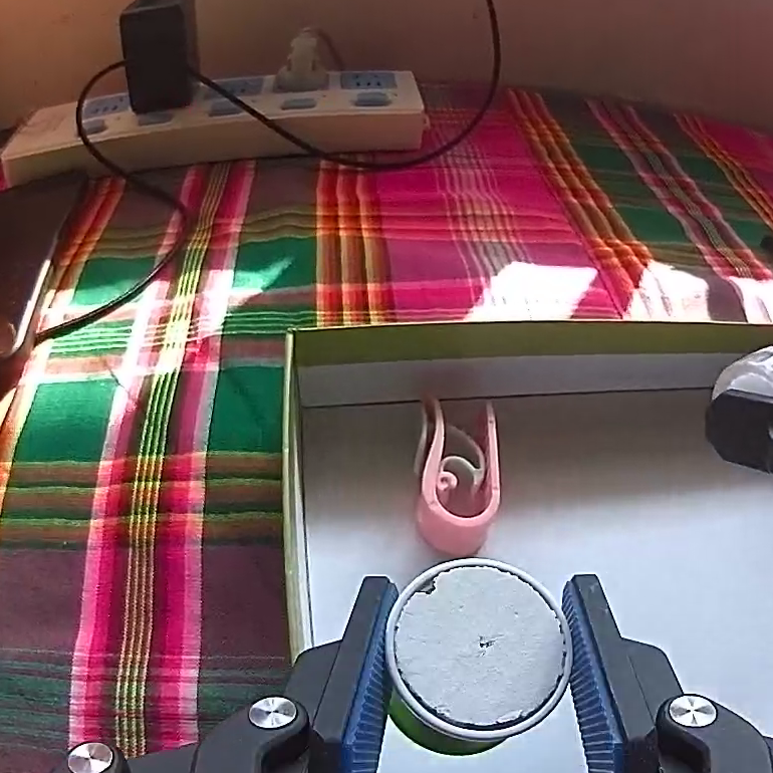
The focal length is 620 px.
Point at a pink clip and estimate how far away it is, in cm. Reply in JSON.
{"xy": [458, 476], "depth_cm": 17.8}
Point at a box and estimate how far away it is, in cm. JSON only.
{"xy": [731, 567], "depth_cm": 18.6}
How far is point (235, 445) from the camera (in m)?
0.188
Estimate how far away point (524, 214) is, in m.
0.294
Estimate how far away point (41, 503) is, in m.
0.164
